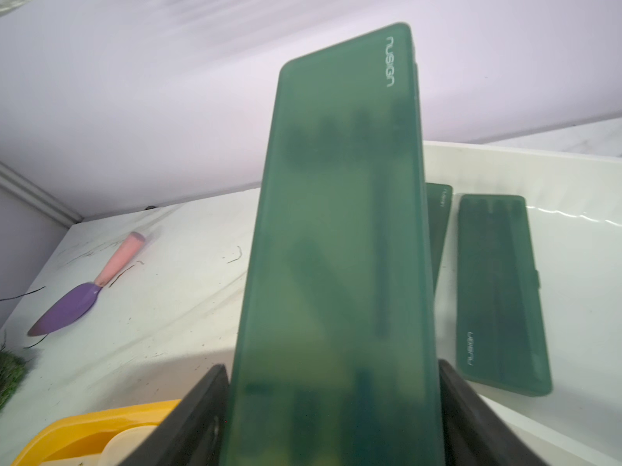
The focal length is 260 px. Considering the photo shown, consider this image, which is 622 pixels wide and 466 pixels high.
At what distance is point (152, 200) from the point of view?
60.5 cm

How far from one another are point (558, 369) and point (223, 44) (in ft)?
1.644

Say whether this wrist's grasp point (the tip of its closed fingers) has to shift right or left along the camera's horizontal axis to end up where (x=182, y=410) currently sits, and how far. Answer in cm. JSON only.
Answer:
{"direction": "left", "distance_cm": 4.1}

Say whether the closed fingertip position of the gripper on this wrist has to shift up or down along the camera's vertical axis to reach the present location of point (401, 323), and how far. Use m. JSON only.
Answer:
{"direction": "up", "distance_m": 0.024}

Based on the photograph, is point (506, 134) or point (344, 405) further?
point (506, 134)

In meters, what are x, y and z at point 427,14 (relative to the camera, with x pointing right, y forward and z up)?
(0.140, 0.300, 0.245)

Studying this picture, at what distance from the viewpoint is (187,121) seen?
44.4cm

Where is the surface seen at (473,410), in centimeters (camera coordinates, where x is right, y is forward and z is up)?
(4.4, 6.8, -4.4)

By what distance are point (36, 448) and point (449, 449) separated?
0.389 m

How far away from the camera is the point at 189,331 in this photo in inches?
14.72

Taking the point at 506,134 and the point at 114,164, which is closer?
the point at 506,134

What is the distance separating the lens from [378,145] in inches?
3.86

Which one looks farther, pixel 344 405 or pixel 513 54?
pixel 513 54

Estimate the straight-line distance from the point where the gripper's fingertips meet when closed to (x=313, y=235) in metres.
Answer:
0.048

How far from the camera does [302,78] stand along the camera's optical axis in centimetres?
12.7

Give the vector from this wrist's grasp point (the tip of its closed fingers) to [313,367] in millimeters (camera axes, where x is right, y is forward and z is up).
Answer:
(-5, -13, 10)

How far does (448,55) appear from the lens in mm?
329

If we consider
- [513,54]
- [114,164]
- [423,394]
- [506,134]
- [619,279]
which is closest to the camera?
[423,394]

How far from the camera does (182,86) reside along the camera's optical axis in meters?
0.398

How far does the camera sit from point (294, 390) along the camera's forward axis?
0.083m

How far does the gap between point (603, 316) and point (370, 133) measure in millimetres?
303

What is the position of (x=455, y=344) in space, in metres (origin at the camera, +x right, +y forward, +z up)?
(0.147, 0.260, -0.105)

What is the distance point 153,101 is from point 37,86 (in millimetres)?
172

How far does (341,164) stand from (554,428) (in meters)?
0.280

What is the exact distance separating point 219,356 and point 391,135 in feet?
1.096

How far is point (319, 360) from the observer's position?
0.271 ft

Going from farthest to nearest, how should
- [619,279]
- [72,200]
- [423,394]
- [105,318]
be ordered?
[72,200] > [105,318] > [619,279] > [423,394]
